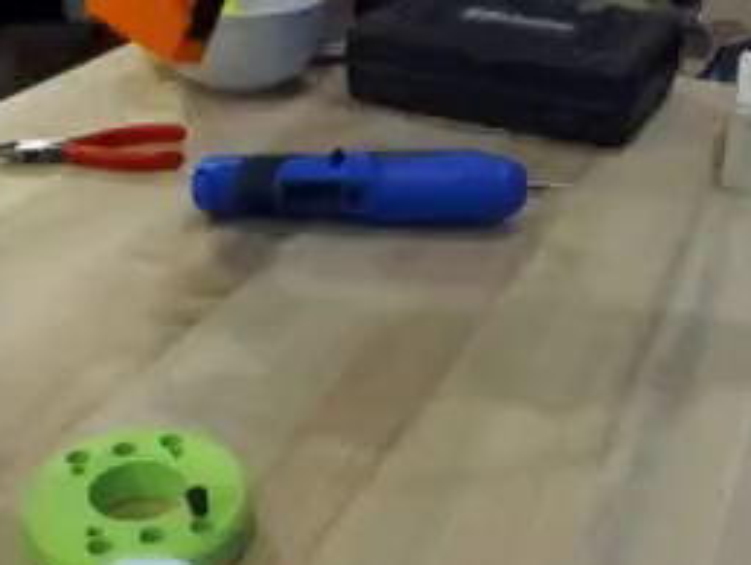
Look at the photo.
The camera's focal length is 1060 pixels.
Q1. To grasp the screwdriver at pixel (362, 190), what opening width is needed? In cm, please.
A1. 4 centimeters

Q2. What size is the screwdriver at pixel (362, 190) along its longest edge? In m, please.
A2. 0.21 meters

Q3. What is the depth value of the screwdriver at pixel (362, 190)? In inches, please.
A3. 25 inches

